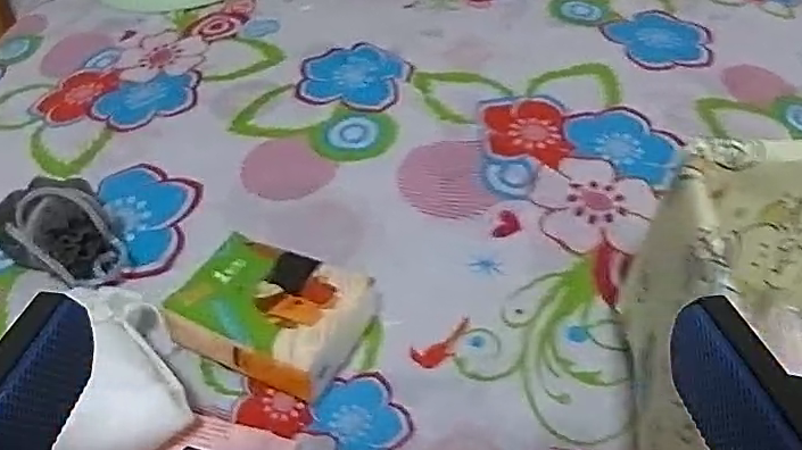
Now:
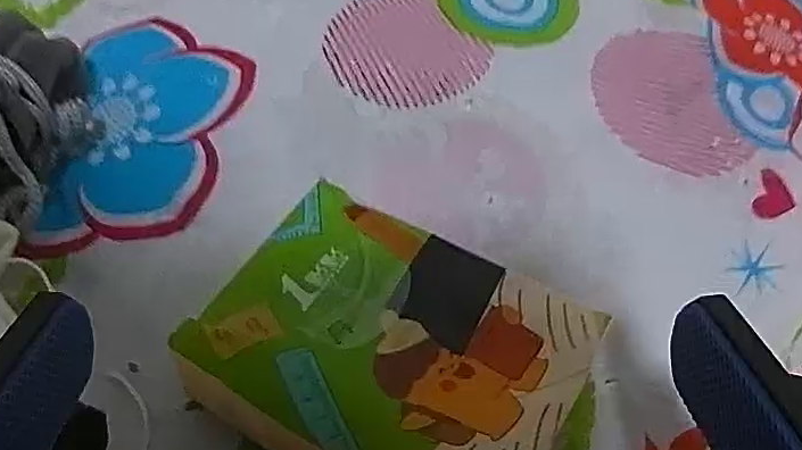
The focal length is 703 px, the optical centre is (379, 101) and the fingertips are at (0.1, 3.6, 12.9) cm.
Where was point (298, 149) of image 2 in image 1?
[226, 224]
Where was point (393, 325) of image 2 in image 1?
[265, 286]
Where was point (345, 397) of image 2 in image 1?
[240, 314]
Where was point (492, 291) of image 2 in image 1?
[313, 270]
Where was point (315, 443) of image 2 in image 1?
[229, 337]
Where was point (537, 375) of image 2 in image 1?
[333, 302]
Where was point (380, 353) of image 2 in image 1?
[258, 297]
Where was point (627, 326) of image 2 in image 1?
[402, 295]
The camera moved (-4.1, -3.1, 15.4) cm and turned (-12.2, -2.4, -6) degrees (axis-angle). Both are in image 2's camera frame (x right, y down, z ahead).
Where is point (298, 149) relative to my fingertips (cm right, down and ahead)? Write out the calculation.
Same point in image 1: (226, 224)
Lens distortion: too large to triangulate
Estimated depth ≈ 19.0 cm
Right of the camera = (x - centre x) * depth / focal length = (298 - 379) * 19.0 / 703 = -2.2 cm
Down from the camera = (y - centre y) * depth / focal length = (149 - 101) * 19.0 / 703 = 1.3 cm
Offset = (right, down, depth) - fingertips = (-2.2, 1.3, 19.0) - (0.1, 3.6, 12.9) = (-2.3, -2.3, 6.1) cm
Between the fingers? no
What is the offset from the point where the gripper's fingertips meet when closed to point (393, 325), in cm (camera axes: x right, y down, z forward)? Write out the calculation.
Same point in image 1: (265, 286)
Lens distortion: small
Corrected for the turn = (265, 286) rotated by (12.2, 2.4, 6) degrees = (288, 121)
Disparity in y = 121 - 325 = -204 px
Pixels from centre = 121 - 101 = 20 px
Depth = (focal length * move down - pixels from centre * move ahead) / disparity = (703 * (-3.1) - 20 * 15.4) / (-204) = (-2179.3 - 308) / (-204) = -2487.3 / (-204) = 12.2 cm
Right of the camera = (x - centre x) * depth / focal length = (393 - 379) * 12.2 / 703 = 0.2 cm
Down from the camera = (y - centre y) * depth / focal length = (325 - 101) * 12.2 / 703 = 3.9 cm
Offset = (right, down, depth) - fingertips = (0.2, 3.9, 12.2) - (0.1, 3.6, 12.9) = (0.1, 0.3, -0.7) cm
Between the fingers? yes
